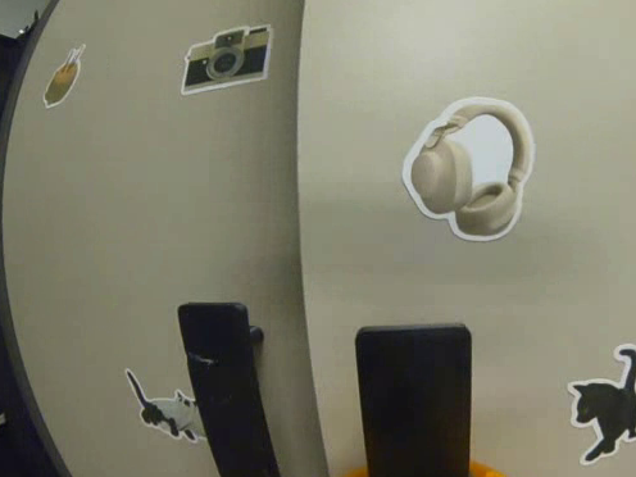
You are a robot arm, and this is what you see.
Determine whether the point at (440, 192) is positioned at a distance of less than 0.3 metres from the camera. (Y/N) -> Y
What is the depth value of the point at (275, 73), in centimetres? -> Approx. 19.9 centimetres
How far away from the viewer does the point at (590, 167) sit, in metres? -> Approx. 0.120 metres
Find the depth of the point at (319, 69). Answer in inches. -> Approx. 5.6 inches
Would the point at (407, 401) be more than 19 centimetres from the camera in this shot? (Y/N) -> N
